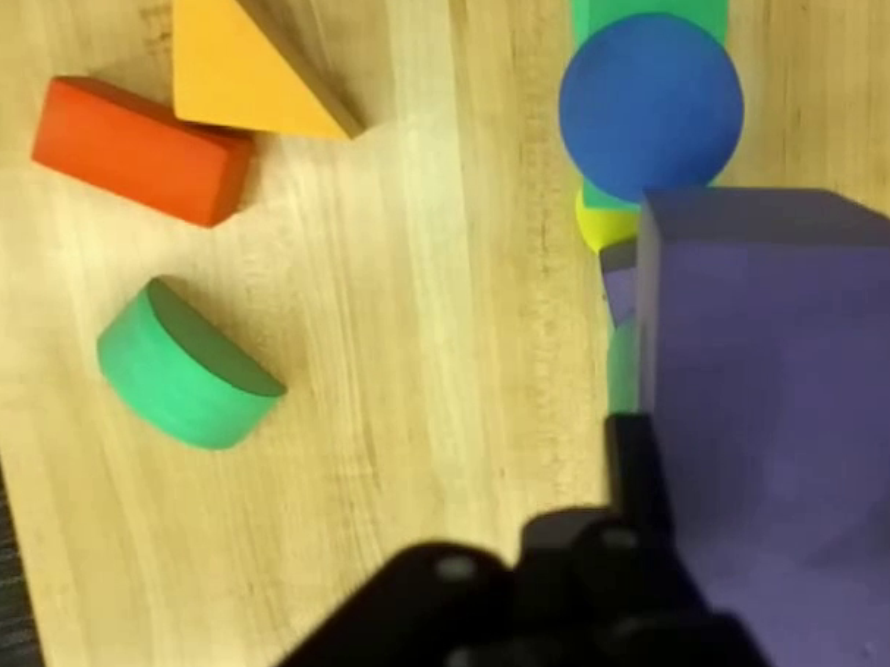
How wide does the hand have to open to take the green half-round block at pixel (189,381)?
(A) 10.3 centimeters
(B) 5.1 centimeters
(B)
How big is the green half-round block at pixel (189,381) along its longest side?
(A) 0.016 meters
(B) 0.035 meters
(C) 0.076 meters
(C)
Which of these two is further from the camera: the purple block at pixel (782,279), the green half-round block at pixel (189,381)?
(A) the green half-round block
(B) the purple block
(A)
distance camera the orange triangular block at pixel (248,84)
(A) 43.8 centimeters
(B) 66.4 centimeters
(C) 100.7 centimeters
(A)
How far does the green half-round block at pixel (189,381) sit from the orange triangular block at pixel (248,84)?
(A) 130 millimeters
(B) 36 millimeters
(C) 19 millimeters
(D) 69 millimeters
(A)
